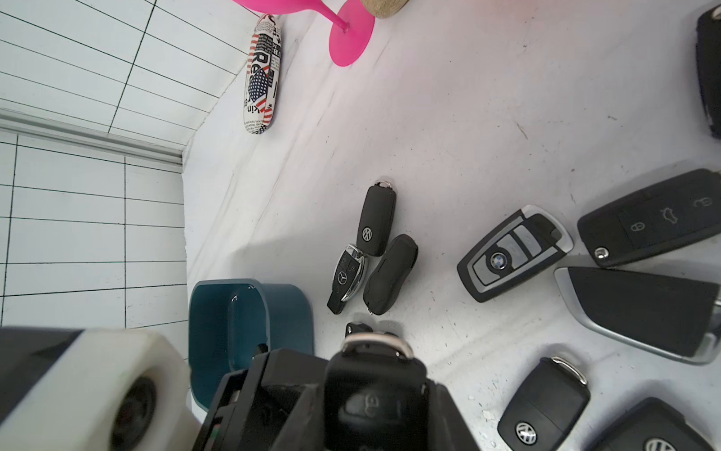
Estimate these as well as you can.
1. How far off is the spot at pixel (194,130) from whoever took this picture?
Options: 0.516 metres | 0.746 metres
0.746 metres
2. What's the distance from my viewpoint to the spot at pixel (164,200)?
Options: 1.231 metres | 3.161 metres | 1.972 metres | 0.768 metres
0.768 metres
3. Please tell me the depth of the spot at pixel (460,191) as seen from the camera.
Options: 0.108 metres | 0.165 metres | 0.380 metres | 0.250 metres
0.250 metres
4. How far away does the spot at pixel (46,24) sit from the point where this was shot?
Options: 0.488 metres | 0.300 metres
0.488 metres
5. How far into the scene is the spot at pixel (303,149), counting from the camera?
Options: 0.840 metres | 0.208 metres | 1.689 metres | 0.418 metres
0.418 metres
